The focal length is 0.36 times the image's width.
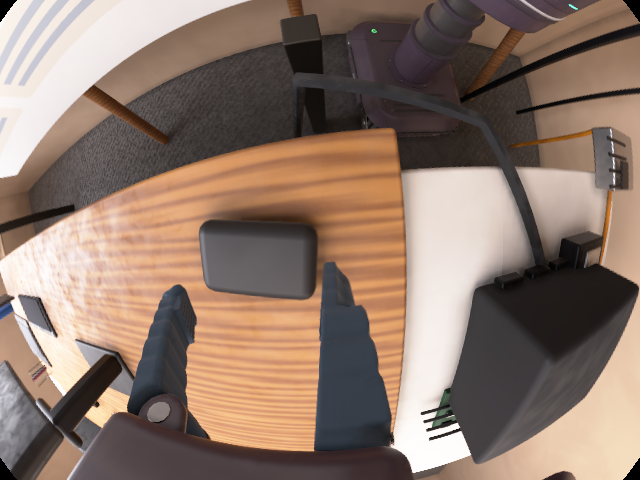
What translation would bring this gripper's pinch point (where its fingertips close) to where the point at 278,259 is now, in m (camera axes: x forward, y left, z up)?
(0.049, 0.048, 0.015)

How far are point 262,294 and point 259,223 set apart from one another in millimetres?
80

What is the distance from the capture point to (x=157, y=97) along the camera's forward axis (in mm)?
879

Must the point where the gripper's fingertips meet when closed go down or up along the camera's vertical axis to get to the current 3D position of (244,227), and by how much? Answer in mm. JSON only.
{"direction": "up", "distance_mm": 48}

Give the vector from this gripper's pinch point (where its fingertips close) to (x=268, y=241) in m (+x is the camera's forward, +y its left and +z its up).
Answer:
(0.044, 0.057, 0.034)

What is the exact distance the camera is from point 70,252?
0.292 metres

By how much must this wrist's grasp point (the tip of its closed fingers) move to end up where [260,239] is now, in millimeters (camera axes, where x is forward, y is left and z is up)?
(44, 66, 36)

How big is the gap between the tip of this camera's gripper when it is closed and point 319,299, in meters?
0.103

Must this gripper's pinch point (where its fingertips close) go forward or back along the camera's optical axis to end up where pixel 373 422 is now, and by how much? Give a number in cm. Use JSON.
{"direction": "back", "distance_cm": 14.1}

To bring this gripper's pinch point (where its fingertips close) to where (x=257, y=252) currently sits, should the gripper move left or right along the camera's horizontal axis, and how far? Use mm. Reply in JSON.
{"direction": "left", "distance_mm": 70}

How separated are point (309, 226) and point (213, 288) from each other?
0.137 m

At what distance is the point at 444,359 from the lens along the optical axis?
33.0cm

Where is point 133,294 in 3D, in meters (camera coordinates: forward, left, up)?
(0.302, 0.319, -0.093)

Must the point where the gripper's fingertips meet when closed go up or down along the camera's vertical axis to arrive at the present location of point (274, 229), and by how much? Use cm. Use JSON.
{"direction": "up", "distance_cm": 4.6}

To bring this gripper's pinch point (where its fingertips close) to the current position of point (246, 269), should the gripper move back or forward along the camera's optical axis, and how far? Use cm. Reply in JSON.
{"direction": "forward", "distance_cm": 5.3}

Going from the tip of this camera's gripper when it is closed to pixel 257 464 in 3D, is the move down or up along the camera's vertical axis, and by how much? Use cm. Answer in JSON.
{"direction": "down", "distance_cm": 1.7}

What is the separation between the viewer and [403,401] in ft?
1.188

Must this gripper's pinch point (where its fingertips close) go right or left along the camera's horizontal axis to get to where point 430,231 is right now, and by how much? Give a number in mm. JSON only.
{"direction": "right", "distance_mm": 135}

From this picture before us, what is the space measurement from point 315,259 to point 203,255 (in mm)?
128

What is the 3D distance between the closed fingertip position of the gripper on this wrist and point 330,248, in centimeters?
8.1
